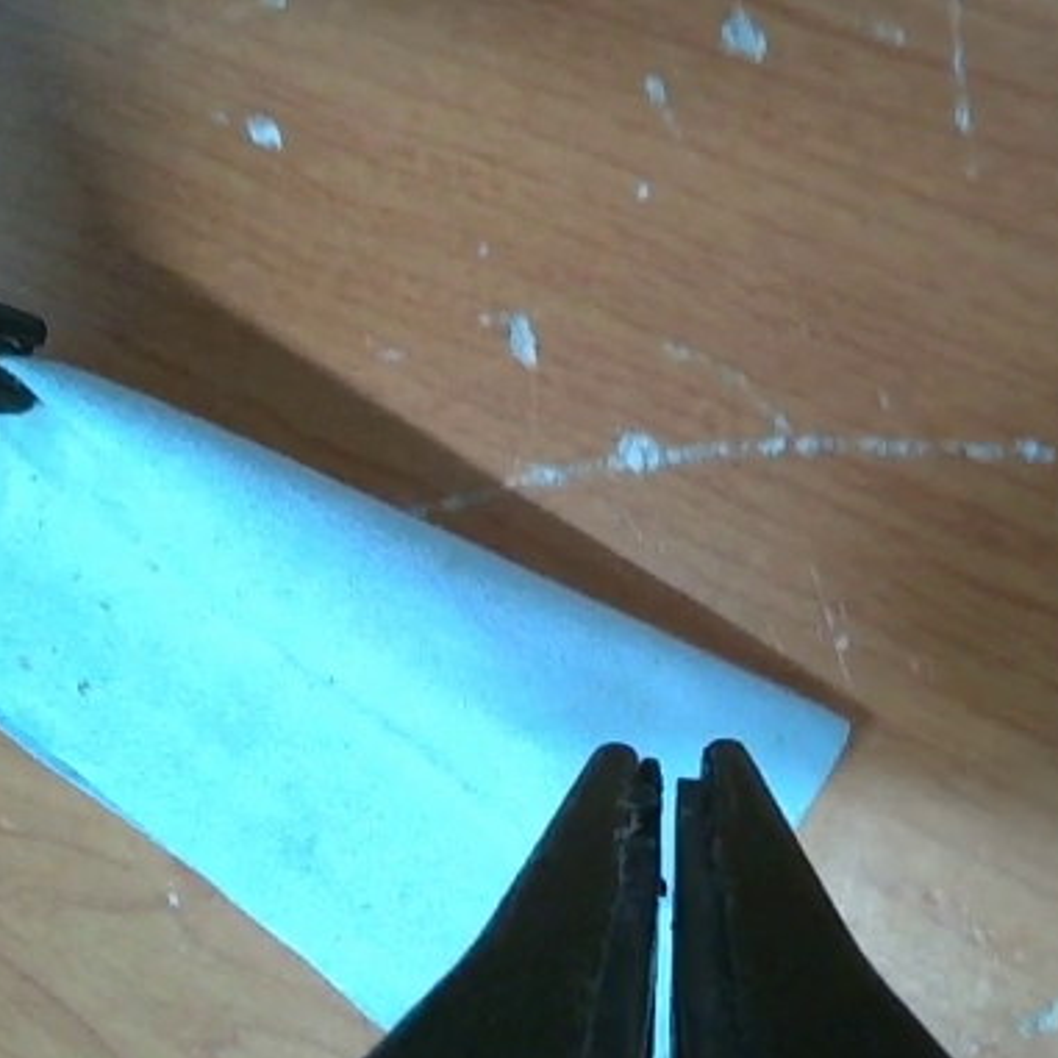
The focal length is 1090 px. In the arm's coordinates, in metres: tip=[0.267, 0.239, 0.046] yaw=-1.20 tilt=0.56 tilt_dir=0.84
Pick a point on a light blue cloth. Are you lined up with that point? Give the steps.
Light blue cloth: pixel (342, 709)
Where the gripper would land: (755, 688)
Error right in the picture ≈ -0.056 m
Error up in the picture ≈ -0.006 m
Picture right, in the arm's axes = (cos(yaw), sin(yaw)) = (cos(-1.20), sin(-1.20)) = (0.362, -0.932)
Picture up, in the arm's axes = (-sin(yaw), cos(yaw)) = (0.932, 0.362)
Move = error right × picture right + error up × picture up = -0.056 × (0.362, -0.932) + (-0.006) × (0.932, 0.362) = (-0.026, 0.050) m
Goal = tip + move = (0.267, 0.239) + (-0.026, 0.050) = (0.241, 0.289) m
Distance to move = √((-0.026)² + 0.050²) = 0.056 m
Lined up (within 0.02 m)? 0.056 ≥ 0.02, so no
